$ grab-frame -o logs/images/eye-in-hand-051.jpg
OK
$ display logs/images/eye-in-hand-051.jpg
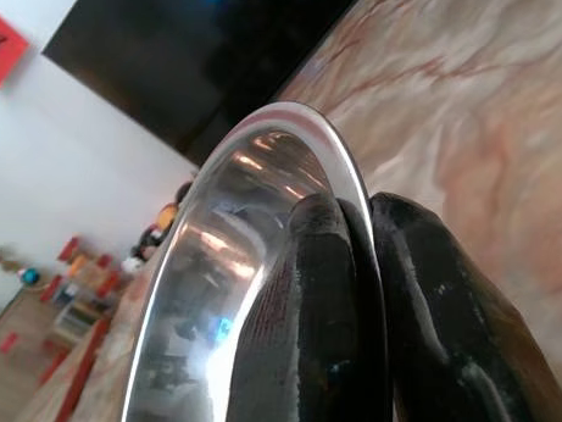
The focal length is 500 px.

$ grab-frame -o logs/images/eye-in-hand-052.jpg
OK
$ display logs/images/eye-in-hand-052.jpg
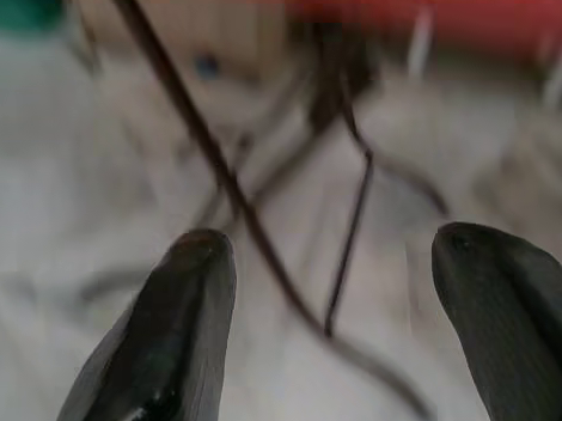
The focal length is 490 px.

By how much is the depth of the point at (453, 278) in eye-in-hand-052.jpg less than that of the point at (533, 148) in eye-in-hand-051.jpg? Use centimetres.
15.4 centimeters
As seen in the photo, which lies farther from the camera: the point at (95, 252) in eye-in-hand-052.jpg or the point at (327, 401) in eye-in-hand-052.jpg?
the point at (95, 252) in eye-in-hand-052.jpg
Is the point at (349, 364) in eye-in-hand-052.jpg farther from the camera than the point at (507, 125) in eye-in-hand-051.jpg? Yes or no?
yes
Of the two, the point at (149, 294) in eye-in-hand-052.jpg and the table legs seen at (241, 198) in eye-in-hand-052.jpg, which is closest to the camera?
the point at (149, 294) in eye-in-hand-052.jpg
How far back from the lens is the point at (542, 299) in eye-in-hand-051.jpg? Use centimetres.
~19.1 centimeters
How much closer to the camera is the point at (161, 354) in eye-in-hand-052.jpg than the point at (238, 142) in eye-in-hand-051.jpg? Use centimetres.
11.5 centimeters
